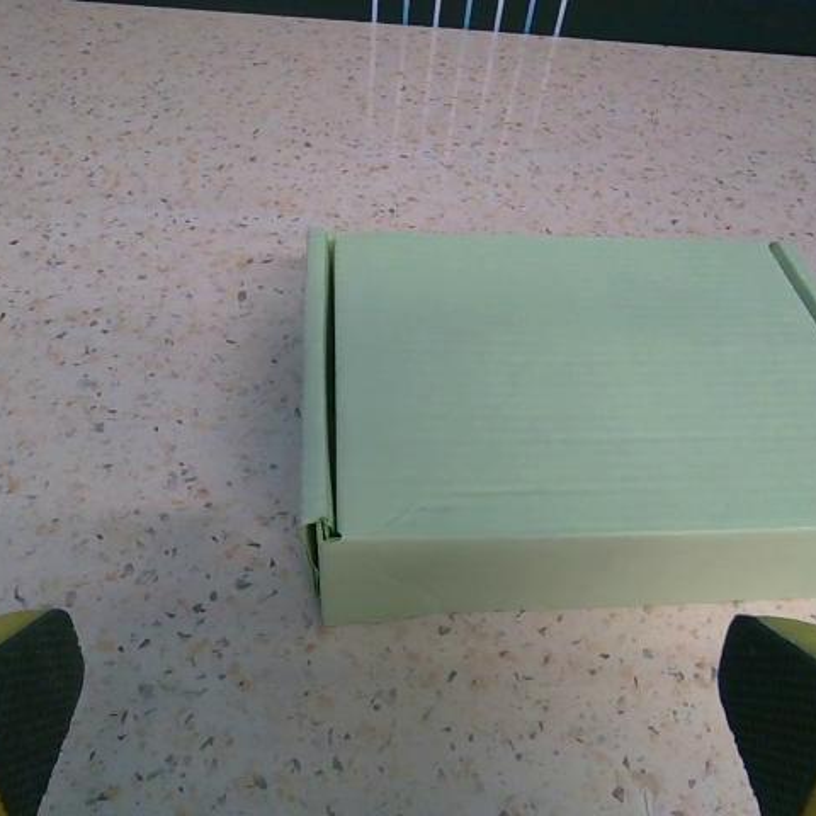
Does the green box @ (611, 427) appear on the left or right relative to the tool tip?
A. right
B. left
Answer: A
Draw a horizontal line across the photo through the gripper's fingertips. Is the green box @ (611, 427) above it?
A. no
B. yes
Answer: B
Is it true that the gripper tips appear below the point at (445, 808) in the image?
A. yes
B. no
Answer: B
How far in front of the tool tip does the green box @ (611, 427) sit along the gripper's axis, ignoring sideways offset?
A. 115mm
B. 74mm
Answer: B
